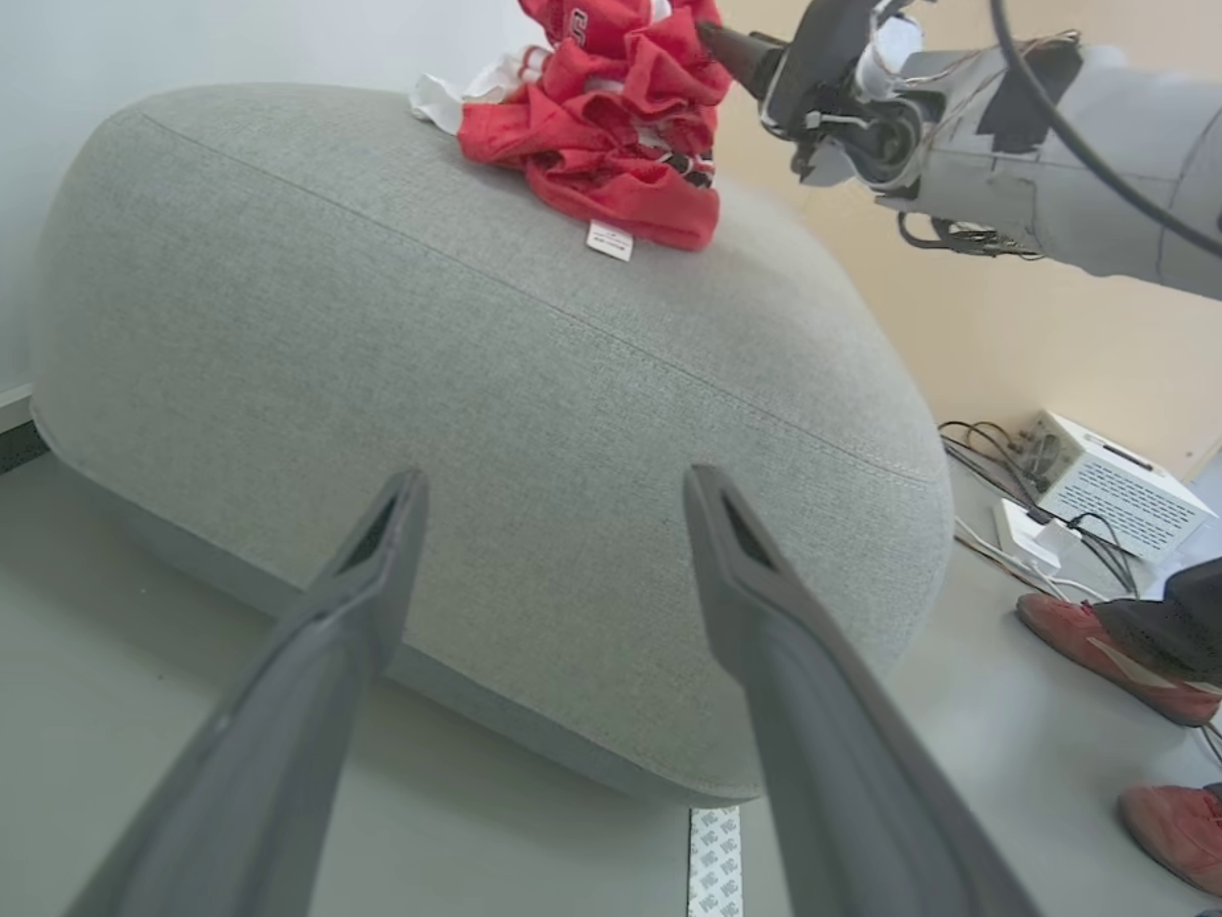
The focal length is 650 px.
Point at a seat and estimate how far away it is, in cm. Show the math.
Pixel: (494, 364)
Edges: (65, 176), (927, 616)
Span in pixels = √((927 − 65)² + (616 − 176)²) = 968 px
True span ≈ 51.3 cm
Distance from the camera = focal length × true span / span in pixels = 650 × 51.3 / 968 = 34.4 cm
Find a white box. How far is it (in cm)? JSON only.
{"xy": [1116, 473], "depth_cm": 119.8}
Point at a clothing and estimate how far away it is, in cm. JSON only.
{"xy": [613, 111], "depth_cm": 35.8}
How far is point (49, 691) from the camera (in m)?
0.371
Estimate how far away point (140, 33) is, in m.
0.437
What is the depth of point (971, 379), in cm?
136.5
